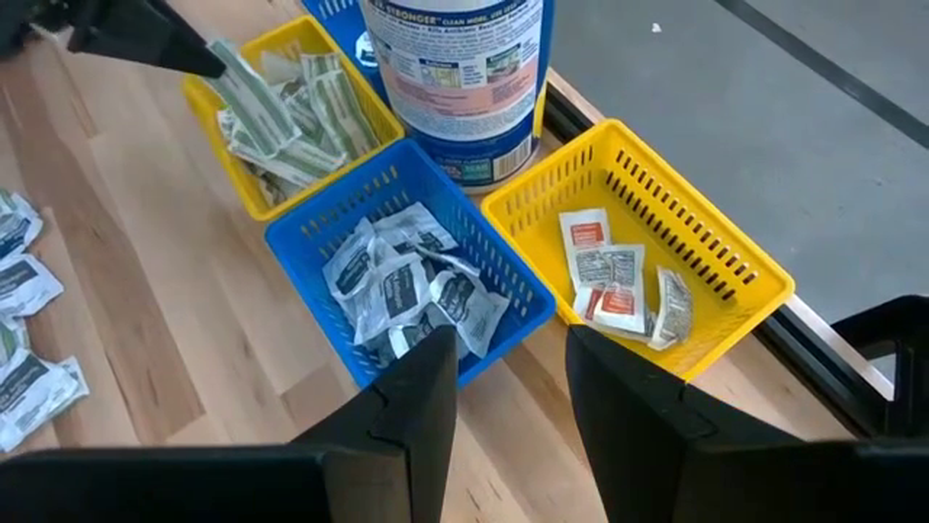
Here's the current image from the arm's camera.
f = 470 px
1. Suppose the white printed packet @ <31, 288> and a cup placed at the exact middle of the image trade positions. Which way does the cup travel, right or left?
Left.
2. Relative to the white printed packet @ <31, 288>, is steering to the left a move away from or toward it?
Toward.
